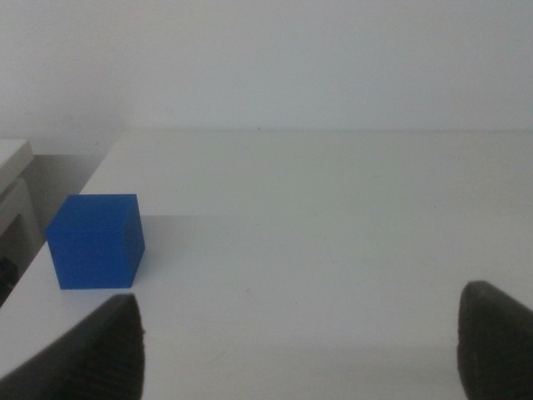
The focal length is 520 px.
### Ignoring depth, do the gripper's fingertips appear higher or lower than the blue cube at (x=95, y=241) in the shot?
lower

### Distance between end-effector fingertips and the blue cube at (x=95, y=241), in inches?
~11.1 inches

